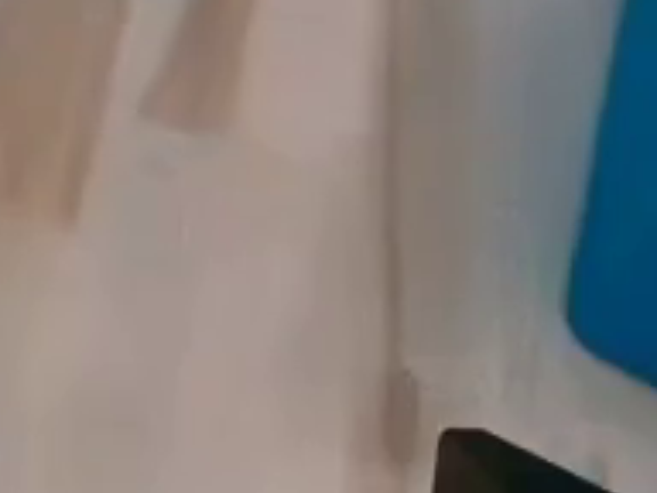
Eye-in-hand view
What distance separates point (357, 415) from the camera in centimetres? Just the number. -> 32.9
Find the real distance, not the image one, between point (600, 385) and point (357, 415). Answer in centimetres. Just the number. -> 9.0
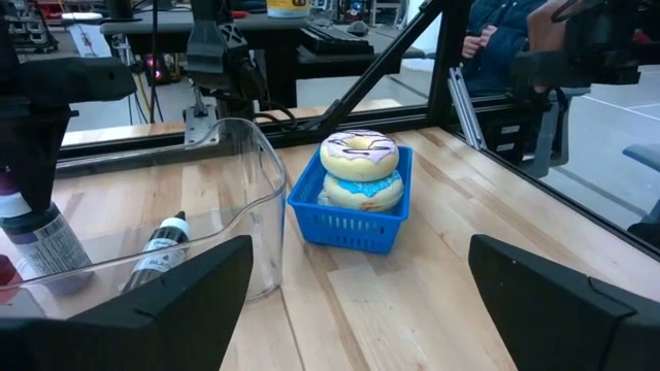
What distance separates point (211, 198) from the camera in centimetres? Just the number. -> 41.5
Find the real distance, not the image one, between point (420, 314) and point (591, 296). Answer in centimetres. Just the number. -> 22.7
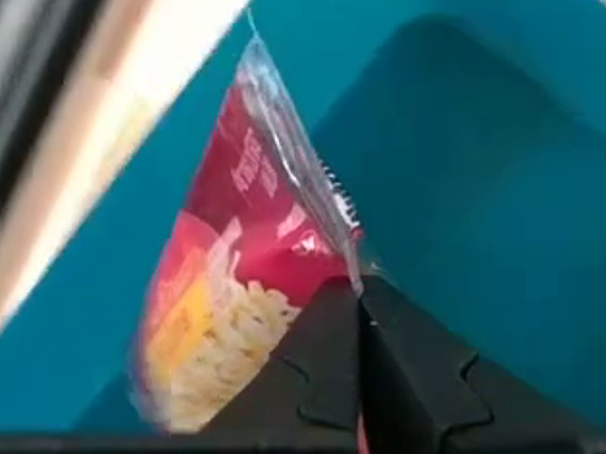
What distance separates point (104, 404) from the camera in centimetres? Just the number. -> 24.6
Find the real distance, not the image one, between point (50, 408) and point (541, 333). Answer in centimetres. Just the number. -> 16.7
